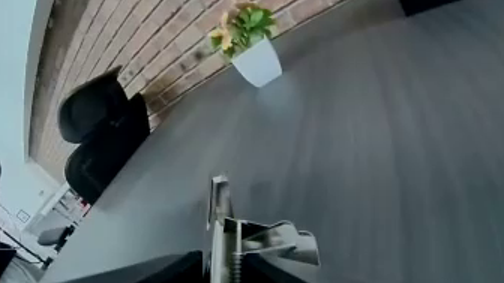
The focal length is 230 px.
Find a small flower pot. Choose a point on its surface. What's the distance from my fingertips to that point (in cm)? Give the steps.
Where the fingertips would meet: at (210, 250), depth ≈ 10.7 cm
Small flower pot: at (258, 63), depth ≈ 35.3 cm
Ahead = object depth - fingertip depth = 35.3 - 10.7 = 24.6 cm
Right of the fingertips ≈ 6.3 cm
Down from the fingertips ≈ -18.4 cm
Distance = √(ahead² + right² + down²) = √(24.6² + 6.3² + (-18.4)²) = 31.4 cm
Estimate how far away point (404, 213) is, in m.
0.10
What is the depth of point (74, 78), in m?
1.10
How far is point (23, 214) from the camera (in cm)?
280.5
